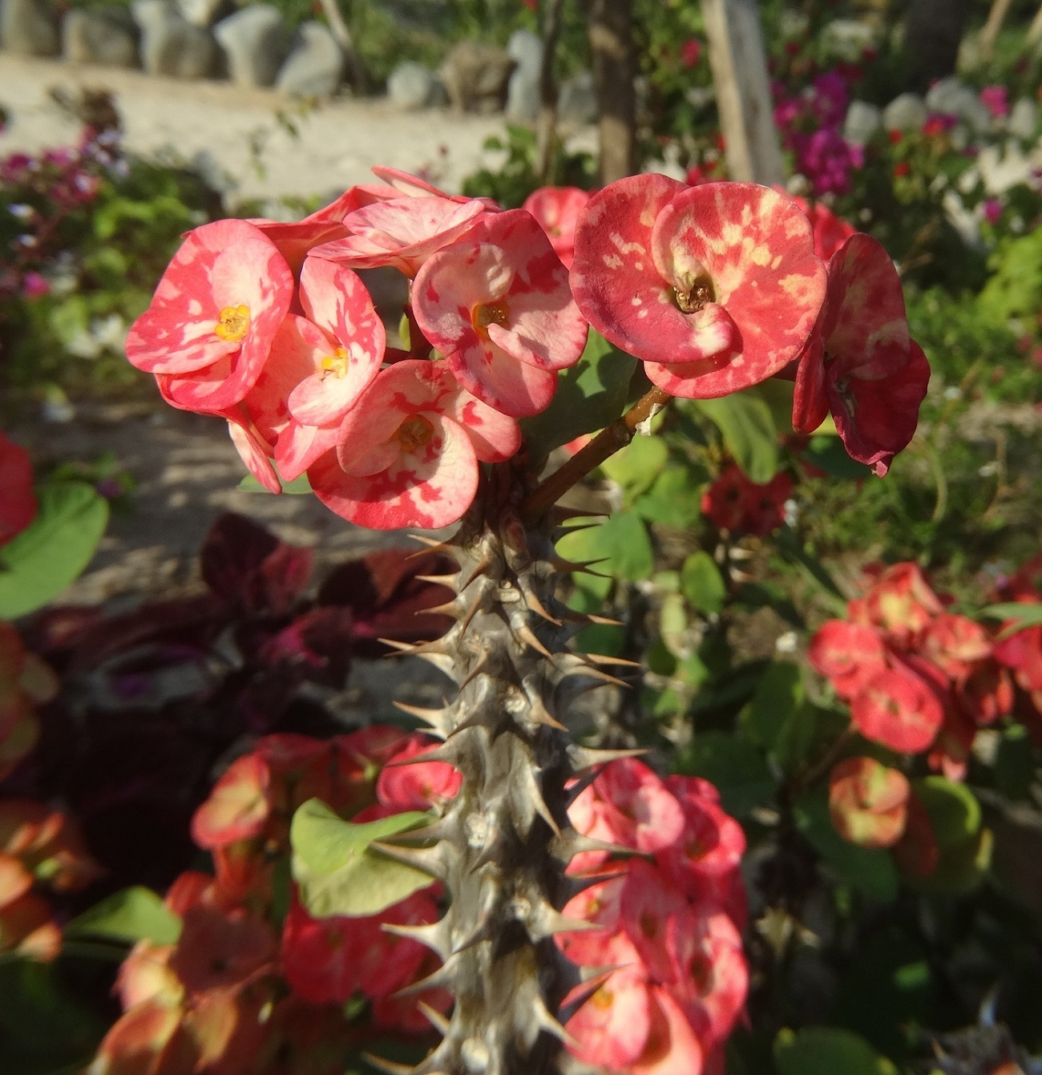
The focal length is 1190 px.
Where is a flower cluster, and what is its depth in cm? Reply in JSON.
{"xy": [337, 357], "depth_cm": 20.3}
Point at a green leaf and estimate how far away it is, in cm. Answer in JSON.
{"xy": [349, 862], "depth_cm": 27.7}
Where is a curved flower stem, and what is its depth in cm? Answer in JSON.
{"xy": [592, 454], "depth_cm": 21.0}
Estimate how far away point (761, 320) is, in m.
0.188
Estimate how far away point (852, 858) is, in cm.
37.6
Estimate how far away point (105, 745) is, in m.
0.380
